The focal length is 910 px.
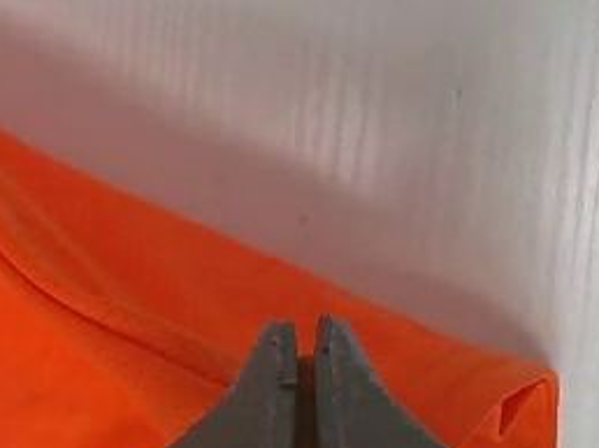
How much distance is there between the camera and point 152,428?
0.778 ft

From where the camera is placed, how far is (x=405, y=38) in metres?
0.22

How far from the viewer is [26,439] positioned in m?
0.24

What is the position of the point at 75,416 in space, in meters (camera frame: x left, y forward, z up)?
(0.059, 0.242, -0.051)

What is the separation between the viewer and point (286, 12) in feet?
0.74

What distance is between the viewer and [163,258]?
23.1 cm

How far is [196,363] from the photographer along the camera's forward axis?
214 millimetres

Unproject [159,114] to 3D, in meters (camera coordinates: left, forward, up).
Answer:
(0.036, 0.238, 0.029)

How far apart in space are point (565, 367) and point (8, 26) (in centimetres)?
17.0

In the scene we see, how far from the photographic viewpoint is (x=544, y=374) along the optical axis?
0.23 metres

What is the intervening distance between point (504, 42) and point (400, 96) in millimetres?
28

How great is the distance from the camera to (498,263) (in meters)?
0.23

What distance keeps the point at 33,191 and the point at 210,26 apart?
0.06 m

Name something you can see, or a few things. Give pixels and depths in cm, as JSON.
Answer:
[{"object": "orange t-shirt", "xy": [511, 412], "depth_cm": 22.8}]
